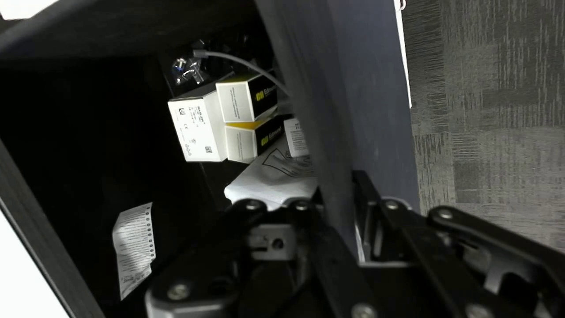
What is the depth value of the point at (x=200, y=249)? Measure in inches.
about 4.0 in
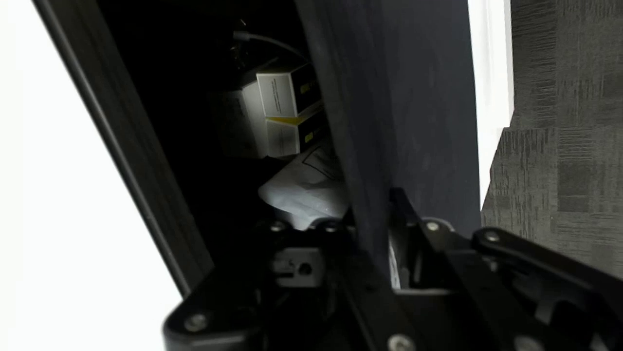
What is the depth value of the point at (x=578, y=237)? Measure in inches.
about 51.1 in
